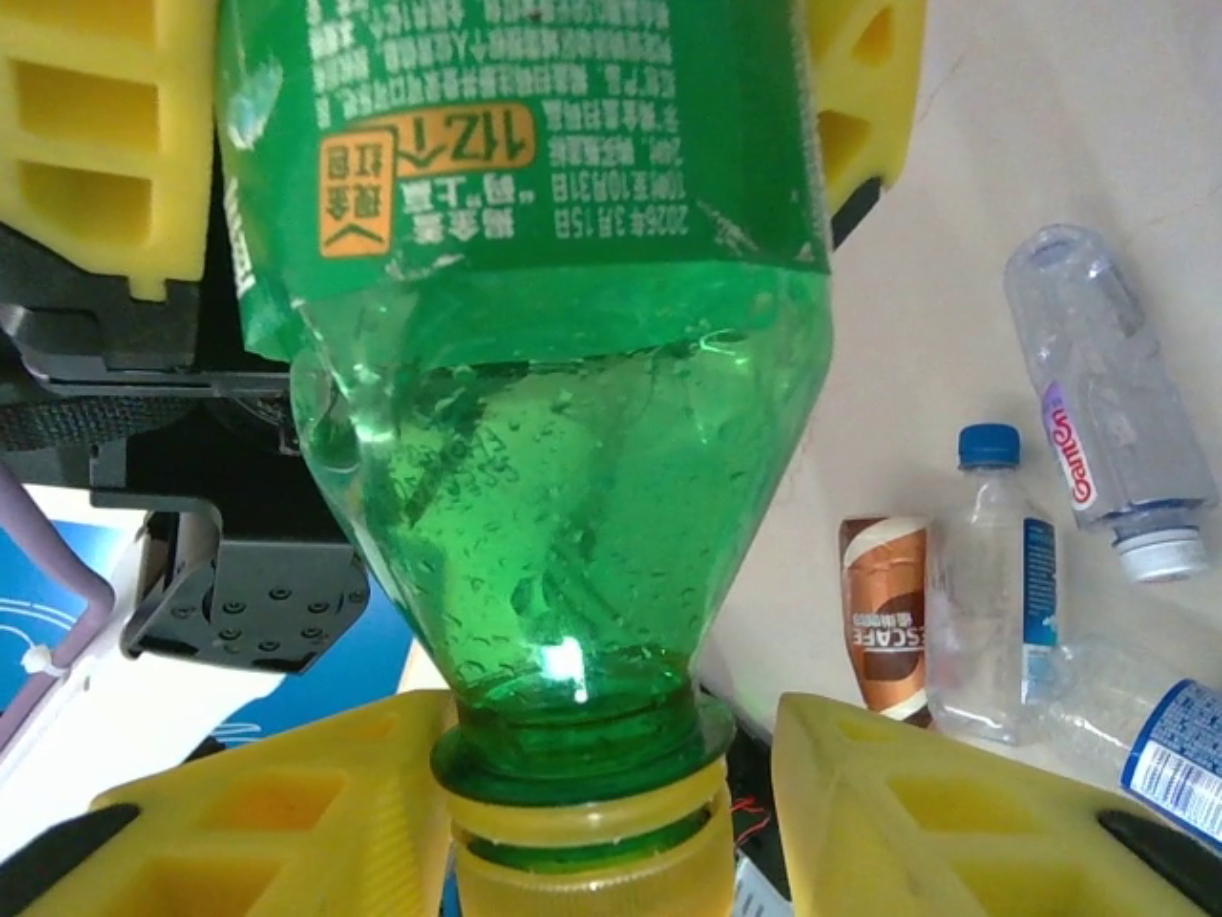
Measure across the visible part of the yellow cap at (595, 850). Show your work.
Physical size ≈ 2.9 cm
Edges: (456, 867), (731, 834)
Size in pixels = √((731 − 456)² + (867 − 834)²) = 277 px
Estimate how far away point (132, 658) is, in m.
0.231
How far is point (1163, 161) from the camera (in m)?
0.389
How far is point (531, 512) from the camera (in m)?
0.066
